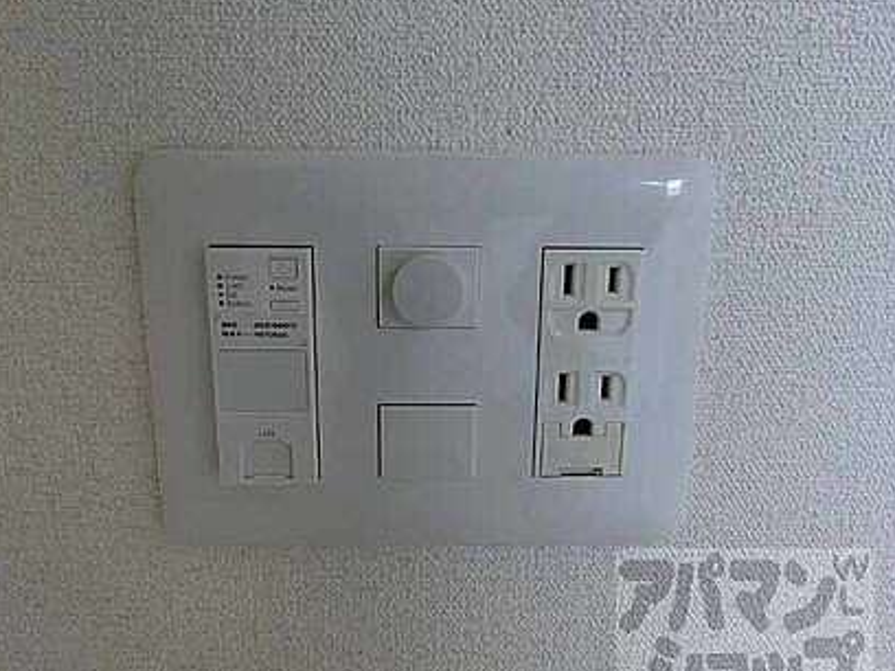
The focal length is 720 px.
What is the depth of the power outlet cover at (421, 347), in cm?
20.8
